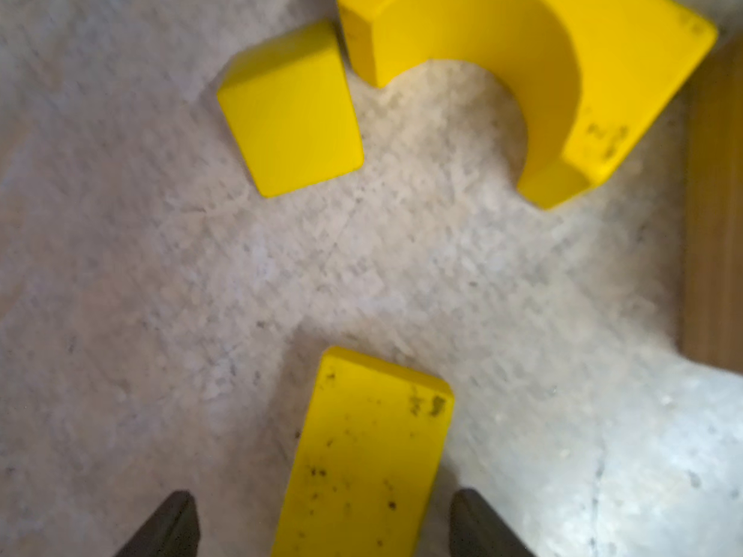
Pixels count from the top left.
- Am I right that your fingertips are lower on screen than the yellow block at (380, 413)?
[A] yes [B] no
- [A] yes
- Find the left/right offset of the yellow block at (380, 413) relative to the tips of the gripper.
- 13 mm to the right
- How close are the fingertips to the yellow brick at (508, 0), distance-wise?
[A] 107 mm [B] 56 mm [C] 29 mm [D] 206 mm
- [A] 107 mm
